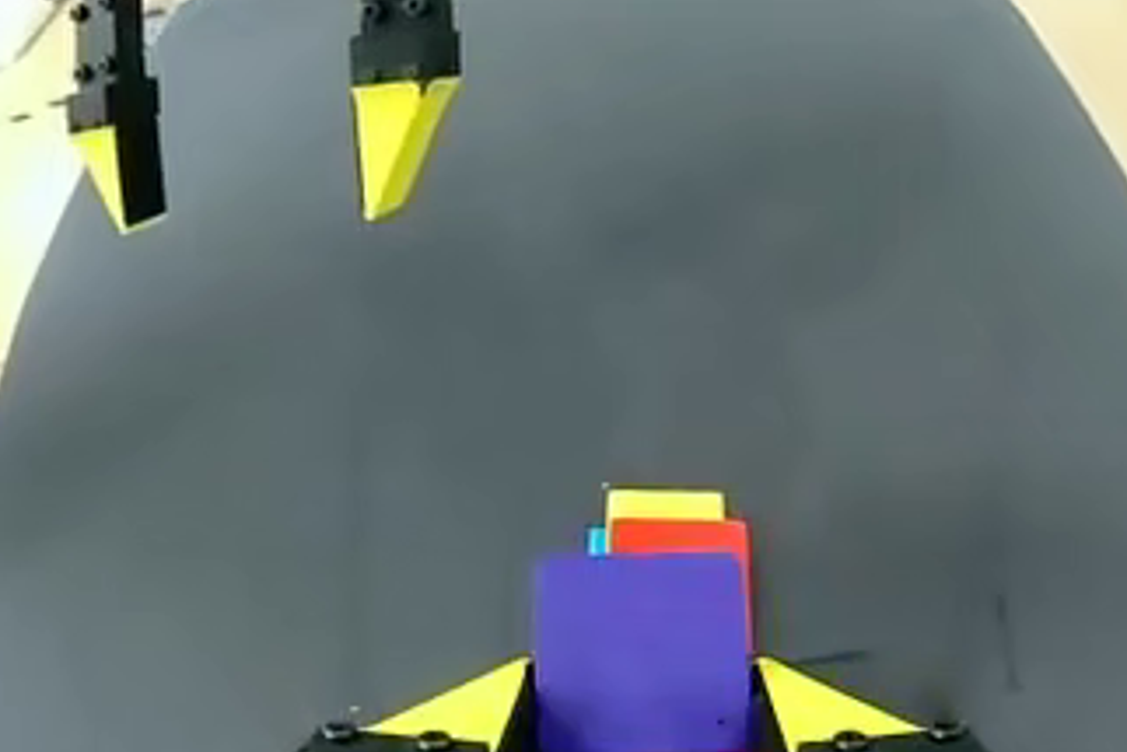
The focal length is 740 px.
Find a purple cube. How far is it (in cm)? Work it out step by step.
Position in the image: (635, 634)
Endpoints: (533, 659), (750, 659)
Size in pixels = 750 − 533 = 217 px
Real size ≈ 3.1 cm
Depth = focal length × real size / size in pixels = 740 × 3.1 / 217 = 10.6 cm
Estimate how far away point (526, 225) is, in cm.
34.3
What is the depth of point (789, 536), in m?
0.280
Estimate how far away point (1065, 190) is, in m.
0.383
